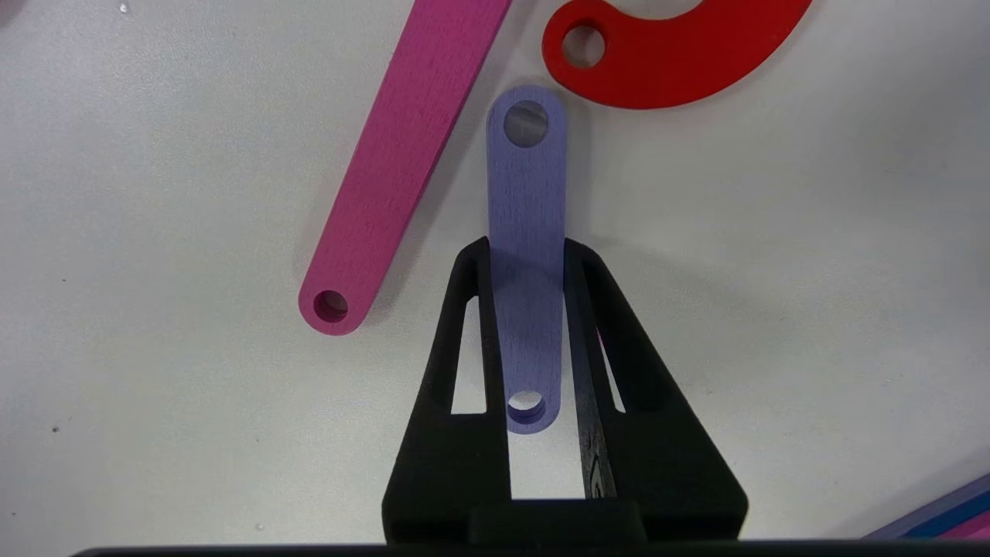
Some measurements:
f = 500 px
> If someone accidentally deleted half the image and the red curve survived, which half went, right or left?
left
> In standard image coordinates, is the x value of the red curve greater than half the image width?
yes
